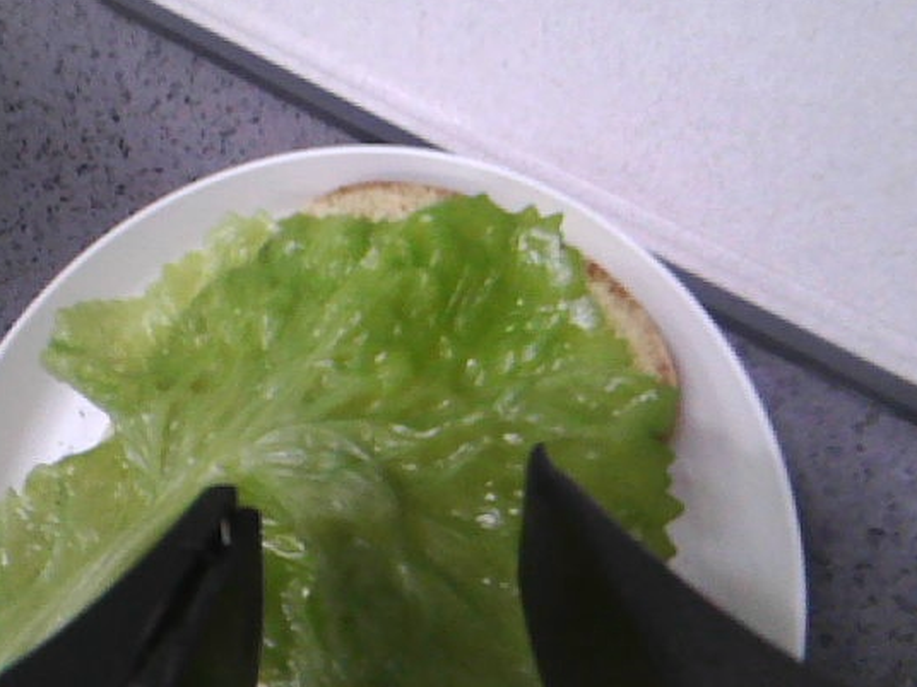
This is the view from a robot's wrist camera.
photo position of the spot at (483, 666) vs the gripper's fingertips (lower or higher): lower
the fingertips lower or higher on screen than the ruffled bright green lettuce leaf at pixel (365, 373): lower
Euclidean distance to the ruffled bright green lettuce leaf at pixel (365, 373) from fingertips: 5.5 centimetres
